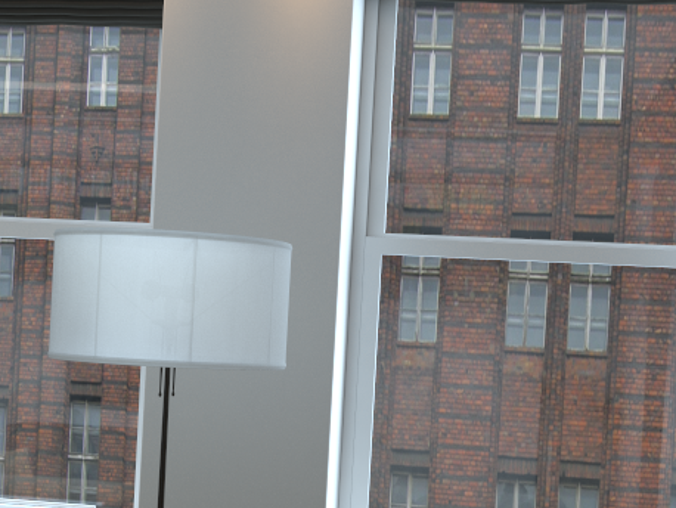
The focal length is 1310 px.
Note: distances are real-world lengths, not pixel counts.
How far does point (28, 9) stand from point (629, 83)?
233 centimetres

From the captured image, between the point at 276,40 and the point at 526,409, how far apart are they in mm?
1649

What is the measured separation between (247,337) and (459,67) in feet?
6.15

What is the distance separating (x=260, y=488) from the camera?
4.70 metres

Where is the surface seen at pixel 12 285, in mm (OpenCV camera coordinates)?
(-1300, 128, 5222)

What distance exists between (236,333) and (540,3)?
6.79 ft

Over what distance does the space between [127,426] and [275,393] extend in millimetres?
749

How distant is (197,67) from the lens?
4.83 meters

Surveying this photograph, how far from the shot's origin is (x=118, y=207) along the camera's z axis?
5222 mm

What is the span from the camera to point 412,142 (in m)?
5.08

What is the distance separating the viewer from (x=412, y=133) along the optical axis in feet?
16.7

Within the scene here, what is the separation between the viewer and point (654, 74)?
4974 mm

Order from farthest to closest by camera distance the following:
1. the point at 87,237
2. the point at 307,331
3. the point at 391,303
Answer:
the point at 391,303
the point at 307,331
the point at 87,237

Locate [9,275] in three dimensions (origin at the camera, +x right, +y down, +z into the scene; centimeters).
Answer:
(-131, 9, 523)

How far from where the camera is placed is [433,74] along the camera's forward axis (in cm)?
509

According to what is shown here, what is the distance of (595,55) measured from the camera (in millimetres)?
5005

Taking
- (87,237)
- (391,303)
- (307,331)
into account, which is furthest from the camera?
(391,303)

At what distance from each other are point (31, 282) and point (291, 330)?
117 cm

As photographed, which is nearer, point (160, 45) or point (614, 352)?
point (614, 352)

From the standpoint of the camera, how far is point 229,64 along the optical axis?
4.81 metres

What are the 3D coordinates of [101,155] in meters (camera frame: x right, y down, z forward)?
(-0.94, -0.39, 5.25)

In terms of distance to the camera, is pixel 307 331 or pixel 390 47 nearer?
pixel 307 331

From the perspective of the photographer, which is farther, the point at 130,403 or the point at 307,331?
the point at 130,403
